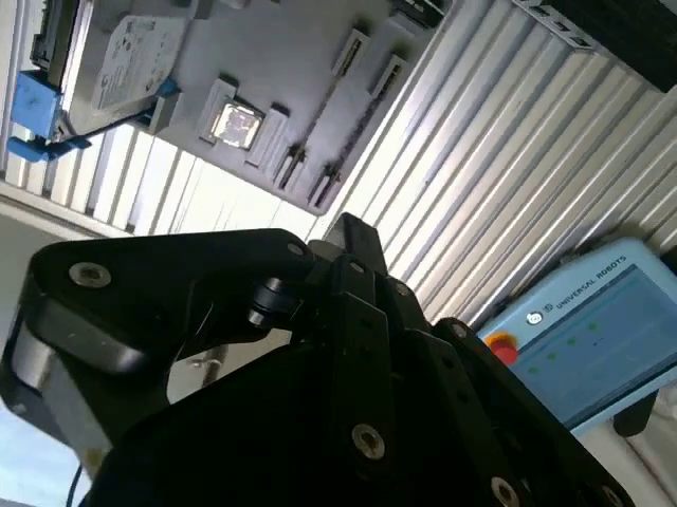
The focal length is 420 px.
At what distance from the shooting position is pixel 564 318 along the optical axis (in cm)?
44.4

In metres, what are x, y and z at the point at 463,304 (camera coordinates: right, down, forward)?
(0.141, 0.058, 0.469)

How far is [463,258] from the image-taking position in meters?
0.439

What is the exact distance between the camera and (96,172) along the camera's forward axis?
0.386 metres

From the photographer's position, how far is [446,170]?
39.1 centimetres

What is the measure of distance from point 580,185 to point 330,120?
24.8 cm

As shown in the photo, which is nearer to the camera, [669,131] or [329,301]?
[329,301]

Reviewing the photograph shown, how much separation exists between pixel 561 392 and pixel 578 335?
0.089m

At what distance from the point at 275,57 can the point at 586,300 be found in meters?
0.382

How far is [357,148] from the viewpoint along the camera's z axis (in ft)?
1.216

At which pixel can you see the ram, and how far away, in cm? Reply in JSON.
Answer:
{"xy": [329, 114], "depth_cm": 35.6}

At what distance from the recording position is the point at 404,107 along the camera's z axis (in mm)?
362

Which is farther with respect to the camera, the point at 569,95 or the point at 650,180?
the point at 650,180

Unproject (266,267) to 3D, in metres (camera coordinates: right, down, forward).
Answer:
(-0.017, 0.004, 0.101)

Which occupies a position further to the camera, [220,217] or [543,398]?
[543,398]

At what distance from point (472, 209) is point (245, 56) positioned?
249 millimetres

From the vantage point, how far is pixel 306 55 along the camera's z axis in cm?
33.3

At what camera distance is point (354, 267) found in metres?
0.118
